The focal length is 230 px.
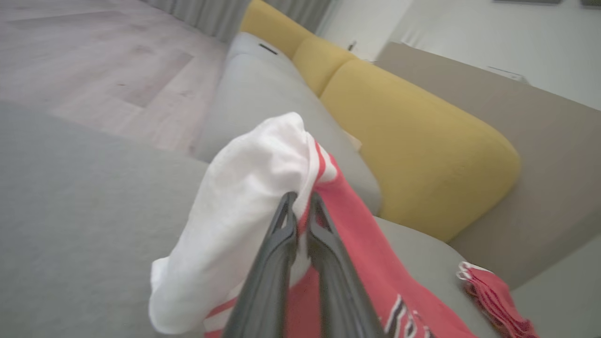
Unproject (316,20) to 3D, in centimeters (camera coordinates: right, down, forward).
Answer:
(22.6, -227.7, 324.9)

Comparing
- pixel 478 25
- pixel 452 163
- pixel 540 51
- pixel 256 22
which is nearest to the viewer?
pixel 452 163

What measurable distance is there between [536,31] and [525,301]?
49.67 inches

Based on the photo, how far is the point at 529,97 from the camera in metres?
0.794

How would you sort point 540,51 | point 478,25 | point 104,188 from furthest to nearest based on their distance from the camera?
point 478,25, point 540,51, point 104,188

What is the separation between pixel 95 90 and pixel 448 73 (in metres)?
1.643

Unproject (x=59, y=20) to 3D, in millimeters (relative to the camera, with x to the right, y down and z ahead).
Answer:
(-1414, -929, 1235)

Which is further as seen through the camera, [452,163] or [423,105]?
[423,105]

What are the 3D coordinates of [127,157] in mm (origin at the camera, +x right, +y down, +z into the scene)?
(-210, -26, 272)

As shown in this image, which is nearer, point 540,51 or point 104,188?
point 104,188

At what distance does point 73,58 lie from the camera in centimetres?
103.3

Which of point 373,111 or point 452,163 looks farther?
point 373,111

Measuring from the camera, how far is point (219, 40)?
318.1 cm

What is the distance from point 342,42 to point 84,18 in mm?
2134

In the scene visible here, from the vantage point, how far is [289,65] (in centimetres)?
186.1

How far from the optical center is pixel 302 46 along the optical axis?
235.8 centimetres

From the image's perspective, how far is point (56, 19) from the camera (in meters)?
1.224

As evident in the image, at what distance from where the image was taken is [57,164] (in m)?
0.214

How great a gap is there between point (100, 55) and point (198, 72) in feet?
2.132

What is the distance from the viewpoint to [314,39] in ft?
7.210

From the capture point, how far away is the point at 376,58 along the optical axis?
5.667 ft

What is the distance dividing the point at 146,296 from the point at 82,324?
0.039 meters

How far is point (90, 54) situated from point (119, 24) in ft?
2.690
